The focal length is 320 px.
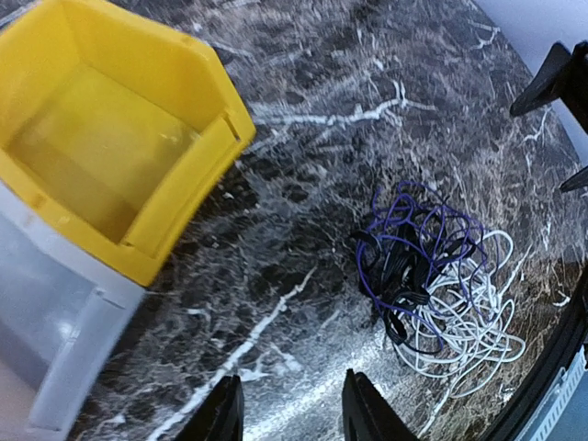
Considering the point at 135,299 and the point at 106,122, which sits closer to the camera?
the point at 135,299

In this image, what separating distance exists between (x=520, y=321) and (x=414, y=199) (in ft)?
0.62

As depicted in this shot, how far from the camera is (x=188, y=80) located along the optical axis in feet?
0.56

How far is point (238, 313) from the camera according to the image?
19.8 centimetres

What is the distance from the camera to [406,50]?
12.16 inches

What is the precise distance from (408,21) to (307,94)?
8.55 inches

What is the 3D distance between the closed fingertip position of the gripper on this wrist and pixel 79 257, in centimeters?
10.7

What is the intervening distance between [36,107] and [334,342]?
0.29m

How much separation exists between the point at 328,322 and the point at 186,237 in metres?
0.11

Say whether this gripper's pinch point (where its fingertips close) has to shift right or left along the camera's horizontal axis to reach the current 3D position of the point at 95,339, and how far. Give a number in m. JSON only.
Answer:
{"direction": "left", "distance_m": 0.103}

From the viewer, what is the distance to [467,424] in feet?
0.72

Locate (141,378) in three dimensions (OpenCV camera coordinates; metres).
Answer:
(-0.094, 0.101, 0.171)

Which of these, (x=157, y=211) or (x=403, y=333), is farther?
(x=403, y=333)

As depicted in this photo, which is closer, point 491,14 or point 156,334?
point 156,334

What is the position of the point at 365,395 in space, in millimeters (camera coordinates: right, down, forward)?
(21, 47, 75)

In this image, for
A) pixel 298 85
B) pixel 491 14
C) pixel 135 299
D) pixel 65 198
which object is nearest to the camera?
pixel 135 299

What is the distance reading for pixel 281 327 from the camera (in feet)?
0.67

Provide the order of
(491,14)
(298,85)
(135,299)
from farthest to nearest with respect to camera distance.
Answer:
(491,14) → (298,85) → (135,299)

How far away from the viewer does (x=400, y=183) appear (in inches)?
10.07

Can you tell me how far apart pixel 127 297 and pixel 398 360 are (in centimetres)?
19.6

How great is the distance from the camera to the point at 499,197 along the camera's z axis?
0.29 metres

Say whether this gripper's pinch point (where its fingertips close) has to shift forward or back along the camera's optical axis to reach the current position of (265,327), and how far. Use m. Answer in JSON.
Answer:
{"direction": "forward", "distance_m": 0.108}

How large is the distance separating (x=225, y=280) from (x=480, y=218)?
250 mm

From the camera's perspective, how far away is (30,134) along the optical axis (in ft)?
0.59

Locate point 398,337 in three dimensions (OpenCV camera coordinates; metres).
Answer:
(0.081, 0.084, 0.208)

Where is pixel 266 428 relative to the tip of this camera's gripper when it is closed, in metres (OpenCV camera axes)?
(-0.016, 0.086, 0.090)

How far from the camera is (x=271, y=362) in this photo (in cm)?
19.5
